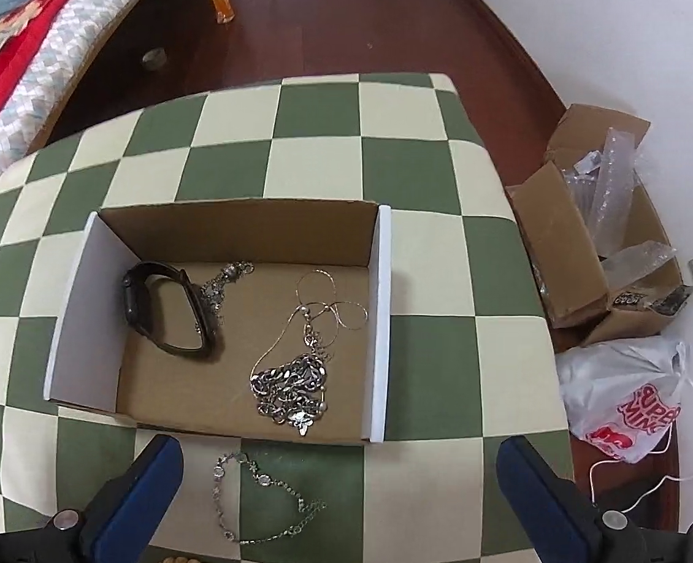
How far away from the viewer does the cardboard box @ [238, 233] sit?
8.8 inches
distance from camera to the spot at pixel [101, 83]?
42.7 inches
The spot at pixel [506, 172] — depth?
35.0 inches
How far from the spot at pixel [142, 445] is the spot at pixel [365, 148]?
11.2 inches
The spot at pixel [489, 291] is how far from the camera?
10.1 inches
